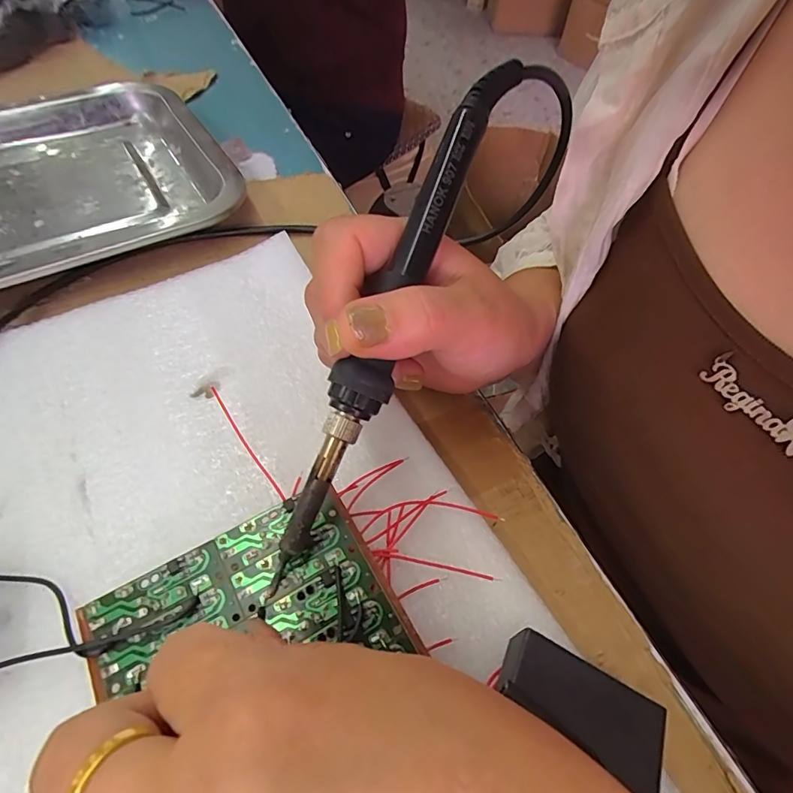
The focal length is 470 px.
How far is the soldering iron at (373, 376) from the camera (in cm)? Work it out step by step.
Opposite edges: (489, 73), (270, 598)
Real size parallel to the image plane ≈ 20.8 cm
Size in the image = √((489 - 270)² + (598 - 73)²) = 569 px
Depth = focal length × real size / size in the image = 470 × 20.8 / 569 = 17.2 cm
